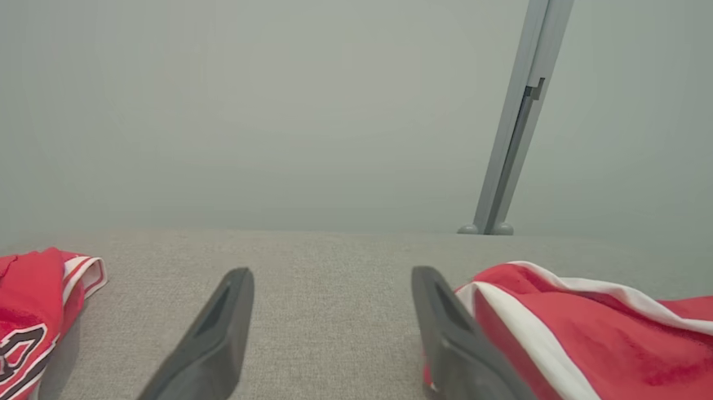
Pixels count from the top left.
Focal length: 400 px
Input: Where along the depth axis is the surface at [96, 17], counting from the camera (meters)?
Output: 0.579 m, roughly.
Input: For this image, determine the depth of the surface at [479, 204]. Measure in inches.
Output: It's roughly 29.8 in from the lens.
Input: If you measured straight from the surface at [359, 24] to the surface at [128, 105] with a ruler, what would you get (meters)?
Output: Estimated: 0.376 m.
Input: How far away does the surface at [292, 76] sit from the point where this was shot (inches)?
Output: Close to 25.2 in.
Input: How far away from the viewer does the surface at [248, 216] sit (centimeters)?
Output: Its depth is about 72.2 cm.
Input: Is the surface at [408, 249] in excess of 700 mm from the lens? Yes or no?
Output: no
